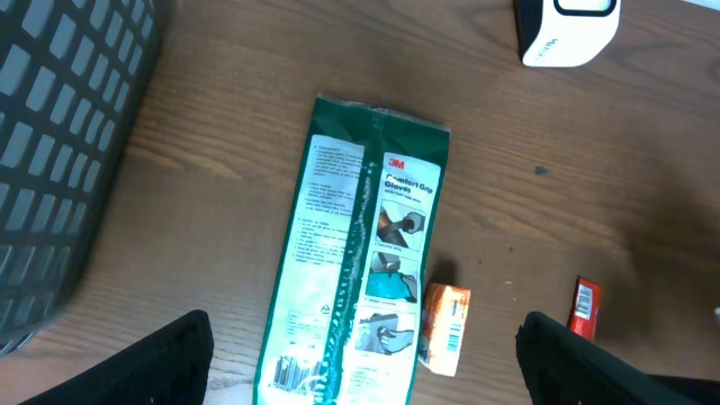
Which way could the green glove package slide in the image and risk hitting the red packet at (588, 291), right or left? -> Right.
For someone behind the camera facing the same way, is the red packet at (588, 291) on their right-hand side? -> Yes.
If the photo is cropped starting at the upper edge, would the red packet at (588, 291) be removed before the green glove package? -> Yes.
